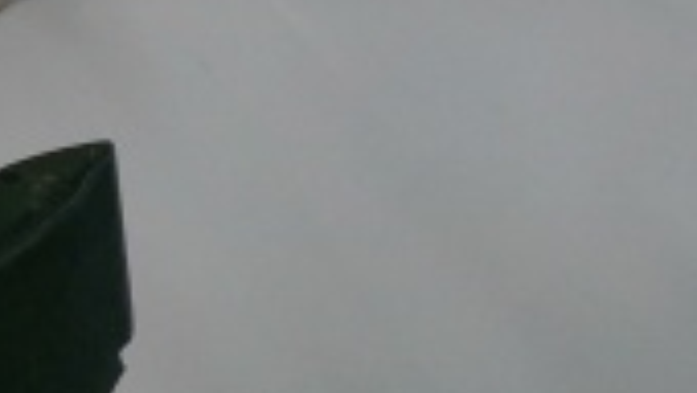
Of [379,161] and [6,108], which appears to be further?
[6,108]

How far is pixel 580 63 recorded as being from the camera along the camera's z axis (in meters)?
0.266

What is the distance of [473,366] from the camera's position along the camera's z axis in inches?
8.38

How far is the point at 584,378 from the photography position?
20.8cm

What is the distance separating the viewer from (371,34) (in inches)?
11.03

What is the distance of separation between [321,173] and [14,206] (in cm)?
17.5

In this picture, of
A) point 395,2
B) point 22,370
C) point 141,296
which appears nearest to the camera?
point 22,370

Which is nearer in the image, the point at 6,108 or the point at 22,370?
the point at 22,370

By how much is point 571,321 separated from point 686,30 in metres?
0.112

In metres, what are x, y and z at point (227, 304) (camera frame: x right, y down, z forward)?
(-0.029, 0.026, 0.228)

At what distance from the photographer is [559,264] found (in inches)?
8.92

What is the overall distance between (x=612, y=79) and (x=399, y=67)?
65 millimetres

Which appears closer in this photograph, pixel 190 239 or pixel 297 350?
pixel 297 350

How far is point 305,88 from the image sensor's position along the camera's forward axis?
26.9 centimetres

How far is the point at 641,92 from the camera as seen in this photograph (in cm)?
25.7

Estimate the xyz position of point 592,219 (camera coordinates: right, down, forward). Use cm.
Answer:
(6.5, 0.6, 23.4)

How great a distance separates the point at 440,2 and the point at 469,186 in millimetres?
75

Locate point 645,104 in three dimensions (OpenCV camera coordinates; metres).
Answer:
(0.088, -0.027, 0.255)

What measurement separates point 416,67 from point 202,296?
9.4 cm

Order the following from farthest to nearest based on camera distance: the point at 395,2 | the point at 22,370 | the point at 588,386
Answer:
1. the point at 395,2
2. the point at 588,386
3. the point at 22,370

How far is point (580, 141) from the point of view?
24.9 centimetres

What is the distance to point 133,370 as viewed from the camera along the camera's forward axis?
220 mm
